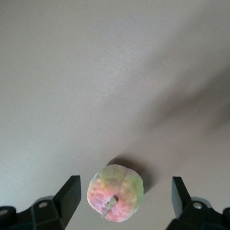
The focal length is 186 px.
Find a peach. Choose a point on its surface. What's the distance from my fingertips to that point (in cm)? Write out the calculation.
Where the fingertips would meet: pixel (127, 183), depth ≈ 16.4 cm
Peach: pixel (116, 192), depth ≈ 22.3 cm
Ahead = object depth − fingertip depth = 22.3 − 16.4 = 5.9 cm
Right of the fingertips ≈ -1.8 cm
Down from the fingertips ≈ 3.3 cm
Straight-line distance = √(ahead² + right² + down²) = √(5.9² + (-1.8)² + 3.3²) = 7.0 cm
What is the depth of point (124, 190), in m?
0.226
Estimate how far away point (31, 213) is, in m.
0.104
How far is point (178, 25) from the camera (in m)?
0.219
